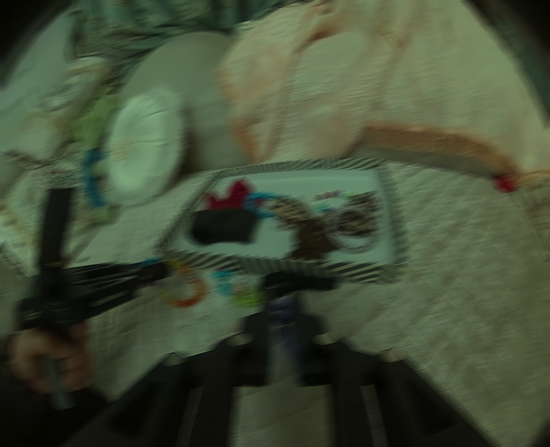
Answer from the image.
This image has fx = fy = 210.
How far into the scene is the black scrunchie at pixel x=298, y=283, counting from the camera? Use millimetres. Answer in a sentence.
From the lens, the black scrunchie at pixel x=298, y=283 is about 217 mm away.

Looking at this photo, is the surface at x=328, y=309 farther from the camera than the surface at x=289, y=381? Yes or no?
Yes

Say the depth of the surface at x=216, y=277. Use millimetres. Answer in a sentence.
Relative to the camera, the surface at x=216, y=277 sits at a depth of 252 mm.

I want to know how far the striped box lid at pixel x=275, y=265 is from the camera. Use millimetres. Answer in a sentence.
Measured from the camera, the striped box lid at pixel x=275, y=265 is 224 mm away.

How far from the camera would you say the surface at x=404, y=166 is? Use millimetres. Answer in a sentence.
The surface at x=404, y=166 is at a depth of 359 mm.

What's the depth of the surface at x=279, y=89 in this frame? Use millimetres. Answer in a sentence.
The picture puts the surface at x=279, y=89 at a depth of 363 mm.

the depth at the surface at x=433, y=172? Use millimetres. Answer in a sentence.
Measured from the camera, the surface at x=433, y=172 is 328 mm away.

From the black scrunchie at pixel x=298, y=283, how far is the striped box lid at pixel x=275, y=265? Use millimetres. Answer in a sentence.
The real-world distance between the black scrunchie at pixel x=298, y=283 and the striped box lid at pixel x=275, y=265 is approximately 31 mm.

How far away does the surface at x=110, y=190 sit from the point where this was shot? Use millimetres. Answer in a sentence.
The estimated depth of the surface at x=110, y=190 from the camera is 567 mm.

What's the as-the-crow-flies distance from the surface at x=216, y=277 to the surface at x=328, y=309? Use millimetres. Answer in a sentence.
From the surface at x=216, y=277 to the surface at x=328, y=309 it is 138 mm.

